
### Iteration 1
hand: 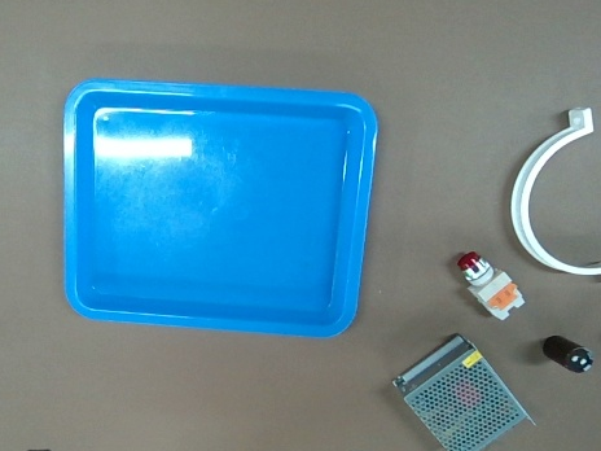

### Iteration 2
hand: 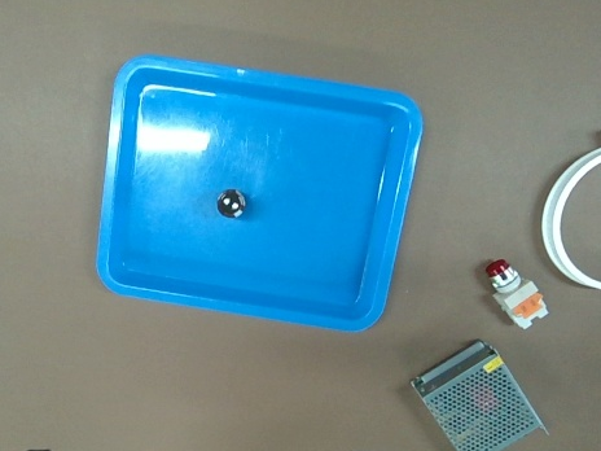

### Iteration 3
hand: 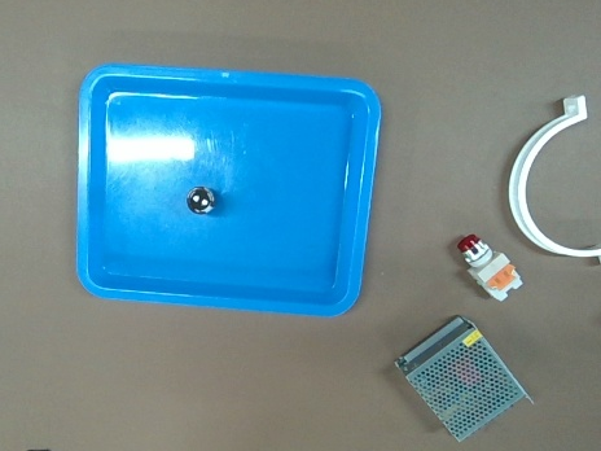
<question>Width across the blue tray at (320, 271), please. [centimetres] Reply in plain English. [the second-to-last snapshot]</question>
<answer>Looks like 33.5 centimetres.</answer>
